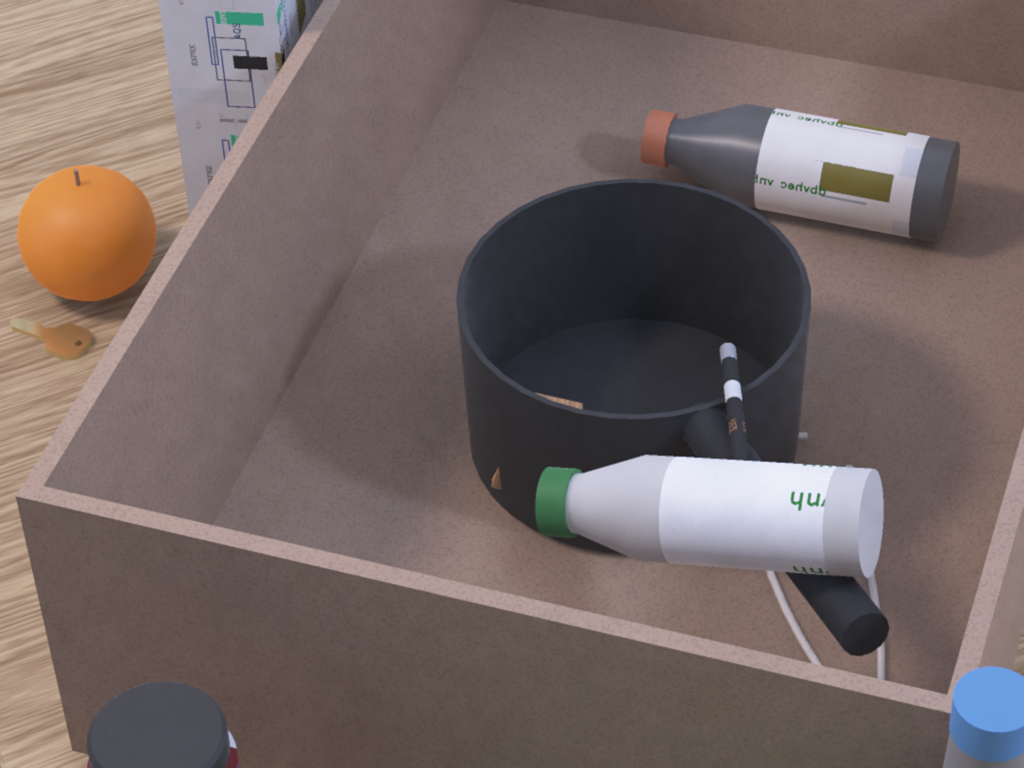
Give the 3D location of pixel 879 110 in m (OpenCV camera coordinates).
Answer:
(0.208, -0.155, 1.604)

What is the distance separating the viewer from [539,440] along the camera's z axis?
132.6cm

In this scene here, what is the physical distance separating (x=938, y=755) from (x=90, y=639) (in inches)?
14.74

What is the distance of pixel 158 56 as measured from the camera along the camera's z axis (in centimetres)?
166.5

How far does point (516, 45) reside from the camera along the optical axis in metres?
1.657

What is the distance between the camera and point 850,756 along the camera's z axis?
1118 mm

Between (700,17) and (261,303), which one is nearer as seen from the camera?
(261,303)

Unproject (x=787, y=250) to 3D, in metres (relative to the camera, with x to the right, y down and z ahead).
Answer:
(0.134, -0.065, 1.377)

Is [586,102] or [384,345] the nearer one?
[384,345]

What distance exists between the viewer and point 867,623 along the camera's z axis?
1.170 metres

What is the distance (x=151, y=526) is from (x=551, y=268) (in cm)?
34.4

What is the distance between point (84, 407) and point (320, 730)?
172mm

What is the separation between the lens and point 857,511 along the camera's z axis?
45.64 inches

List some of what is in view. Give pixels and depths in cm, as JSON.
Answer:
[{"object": "pen", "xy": [734, 402], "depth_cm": 128.7}, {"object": "bottle", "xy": [812, 166], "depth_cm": 150.0}]

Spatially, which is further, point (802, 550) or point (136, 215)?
point (136, 215)

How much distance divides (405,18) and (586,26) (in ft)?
0.588

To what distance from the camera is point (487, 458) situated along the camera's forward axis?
1.376m

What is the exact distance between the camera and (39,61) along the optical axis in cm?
166.5
